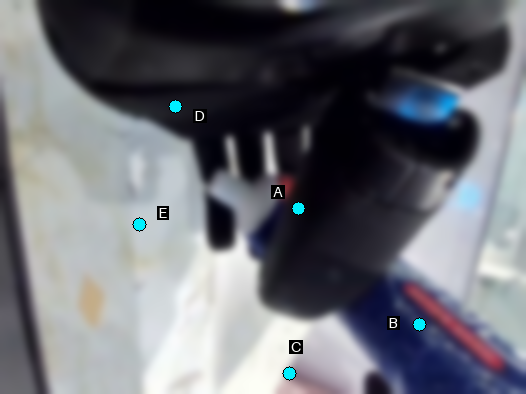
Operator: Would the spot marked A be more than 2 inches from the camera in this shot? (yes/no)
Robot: Yes
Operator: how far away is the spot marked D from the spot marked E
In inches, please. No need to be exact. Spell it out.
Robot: Five inches
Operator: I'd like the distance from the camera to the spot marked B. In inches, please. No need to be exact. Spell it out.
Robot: Three inches
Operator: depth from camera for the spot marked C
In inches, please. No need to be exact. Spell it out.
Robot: Twenty-nine inches
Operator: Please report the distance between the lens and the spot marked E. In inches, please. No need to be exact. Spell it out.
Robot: Seven inches
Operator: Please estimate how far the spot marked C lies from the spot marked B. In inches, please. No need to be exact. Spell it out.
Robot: Thirty-three inches
